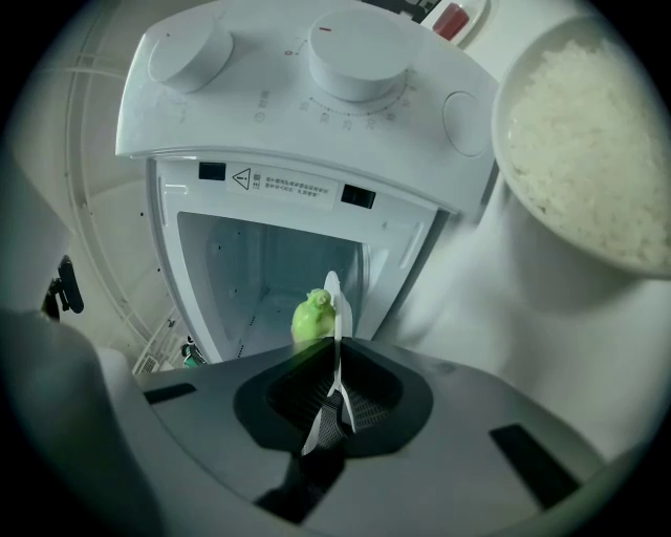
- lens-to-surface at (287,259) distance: 392 mm.
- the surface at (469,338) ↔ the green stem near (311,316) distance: 112 mm.
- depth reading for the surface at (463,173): 65 mm.
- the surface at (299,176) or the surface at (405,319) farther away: The surface at (405,319).
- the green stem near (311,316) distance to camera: 111 mm.
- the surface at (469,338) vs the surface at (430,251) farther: The surface at (430,251).
